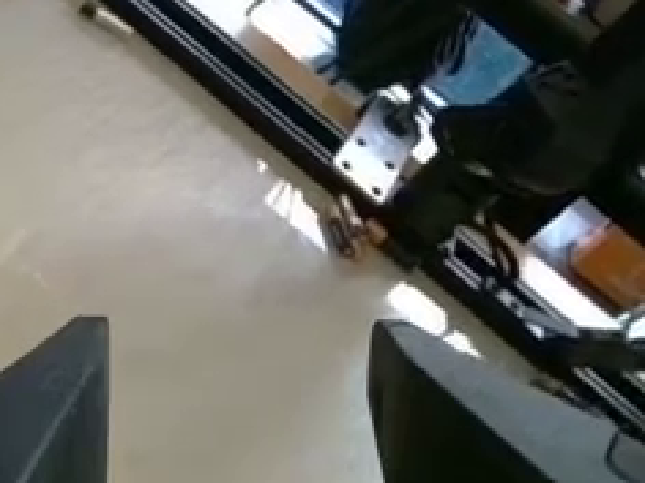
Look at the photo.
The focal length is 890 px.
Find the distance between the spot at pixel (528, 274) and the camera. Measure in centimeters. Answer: ~77 cm.
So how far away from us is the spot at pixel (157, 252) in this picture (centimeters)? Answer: ~51 cm.
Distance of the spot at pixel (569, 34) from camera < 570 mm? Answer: No.
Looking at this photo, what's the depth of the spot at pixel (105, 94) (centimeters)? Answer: ~59 cm.
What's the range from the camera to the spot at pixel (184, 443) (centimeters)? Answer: ~43 cm.
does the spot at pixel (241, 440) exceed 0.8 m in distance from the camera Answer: No.
